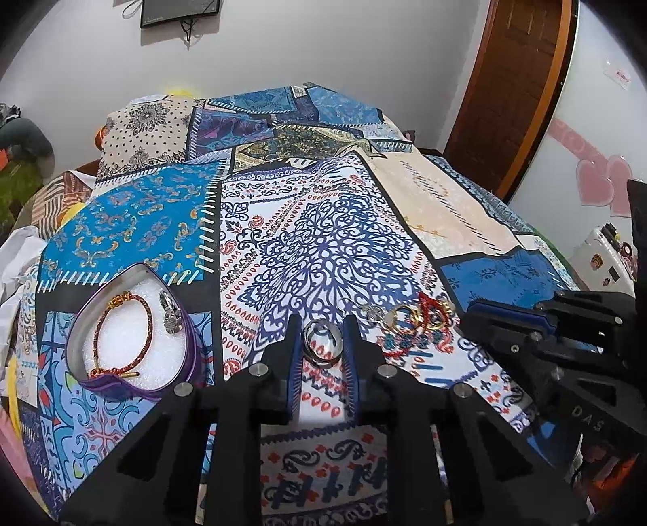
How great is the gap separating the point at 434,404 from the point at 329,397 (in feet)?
0.174

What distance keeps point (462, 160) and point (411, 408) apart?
2.219 m

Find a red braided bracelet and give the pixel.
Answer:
(121, 336)

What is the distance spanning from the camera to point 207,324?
0.160 meters

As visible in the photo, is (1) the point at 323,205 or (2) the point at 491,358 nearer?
(2) the point at 491,358

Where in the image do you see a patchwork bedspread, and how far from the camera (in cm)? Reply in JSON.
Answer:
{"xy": [336, 243], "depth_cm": 16.8}

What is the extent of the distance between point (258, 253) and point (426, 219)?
15.6cm

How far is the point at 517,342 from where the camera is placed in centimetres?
9.3

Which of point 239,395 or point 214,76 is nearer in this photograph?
point 239,395

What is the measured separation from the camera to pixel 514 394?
0.284 ft

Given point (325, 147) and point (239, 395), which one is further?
point (325, 147)

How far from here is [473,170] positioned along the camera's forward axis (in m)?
1.648

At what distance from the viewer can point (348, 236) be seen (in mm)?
172

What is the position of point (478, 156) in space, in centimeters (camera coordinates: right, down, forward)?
(121.4, -82.2, 156.2)

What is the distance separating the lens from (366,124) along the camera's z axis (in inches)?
24.04

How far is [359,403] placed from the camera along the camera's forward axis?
0.227 ft

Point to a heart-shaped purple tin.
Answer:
[77,348]

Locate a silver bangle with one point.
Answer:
(322,339)

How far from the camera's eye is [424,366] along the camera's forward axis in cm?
11.5

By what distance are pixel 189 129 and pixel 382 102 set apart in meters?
1.504

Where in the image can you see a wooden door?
(522, 81)

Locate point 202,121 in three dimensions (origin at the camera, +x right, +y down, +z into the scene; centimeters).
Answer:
(-27.9, -31.8, 45.7)
